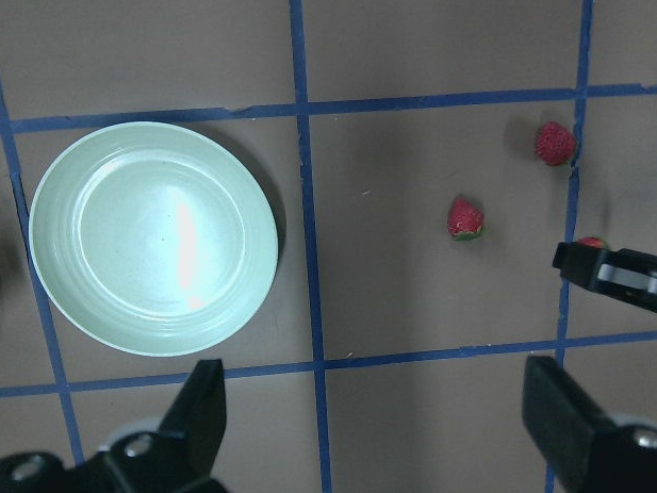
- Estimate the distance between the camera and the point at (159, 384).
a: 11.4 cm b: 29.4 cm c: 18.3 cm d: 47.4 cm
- d: 47.4 cm
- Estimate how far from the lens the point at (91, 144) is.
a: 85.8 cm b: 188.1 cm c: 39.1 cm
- c: 39.1 cm
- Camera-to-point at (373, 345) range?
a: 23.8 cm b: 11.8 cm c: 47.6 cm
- c: 47.6 cm
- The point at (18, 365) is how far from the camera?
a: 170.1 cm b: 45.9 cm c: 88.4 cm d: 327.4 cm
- b: 45.9 cm
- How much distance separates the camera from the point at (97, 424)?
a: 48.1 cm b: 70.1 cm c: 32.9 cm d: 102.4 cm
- a: 48.1 cm
